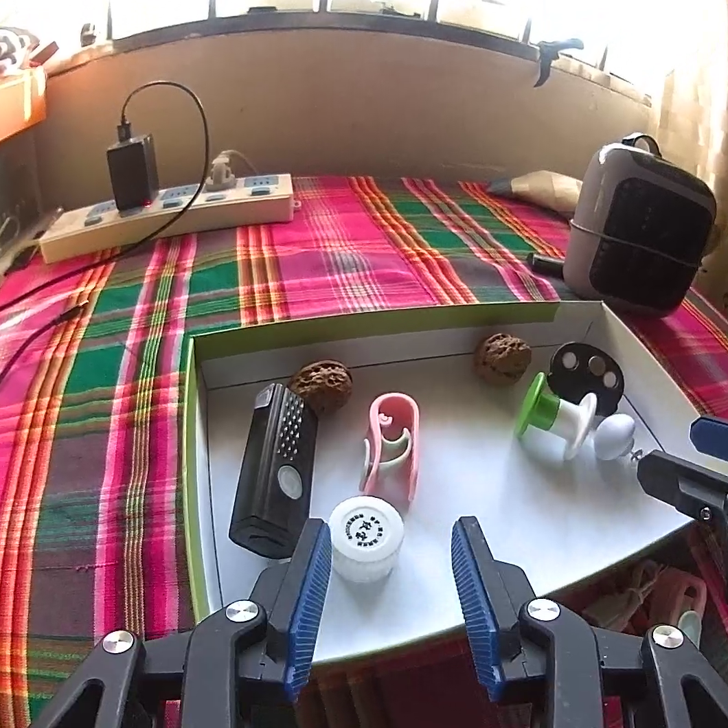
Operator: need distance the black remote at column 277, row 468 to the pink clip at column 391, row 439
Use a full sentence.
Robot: The black remote at column 277, row 468 and the pink clip at column 391, row 439 sit about 5.3 cm from each other.
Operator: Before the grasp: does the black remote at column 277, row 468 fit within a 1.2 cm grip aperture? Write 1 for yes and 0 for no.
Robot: 0
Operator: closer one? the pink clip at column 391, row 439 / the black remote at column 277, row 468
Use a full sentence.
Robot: Of the pink clip at column 391, row 439 and the black remote at column 277, row 468, the one in front from the camera's view is the black remote.
